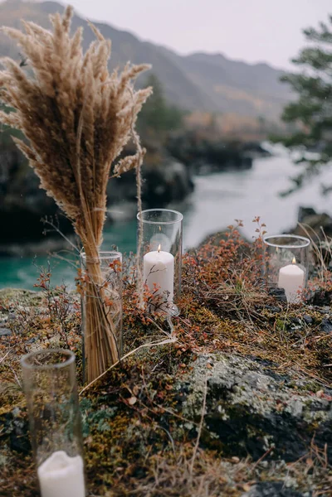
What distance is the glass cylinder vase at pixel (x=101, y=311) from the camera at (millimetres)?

roughly 1469 millimetres

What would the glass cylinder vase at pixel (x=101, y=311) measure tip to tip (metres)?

roughly 0.272 metres

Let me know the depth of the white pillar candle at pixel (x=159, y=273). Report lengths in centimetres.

roughly 171.1 centimetres

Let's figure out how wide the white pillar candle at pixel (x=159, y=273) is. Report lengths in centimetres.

roughly 7.9 centimetres

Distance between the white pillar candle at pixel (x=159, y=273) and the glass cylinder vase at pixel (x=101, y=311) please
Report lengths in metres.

roughly 0.281 metres

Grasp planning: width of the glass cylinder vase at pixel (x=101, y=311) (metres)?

roughly 0.087 metres

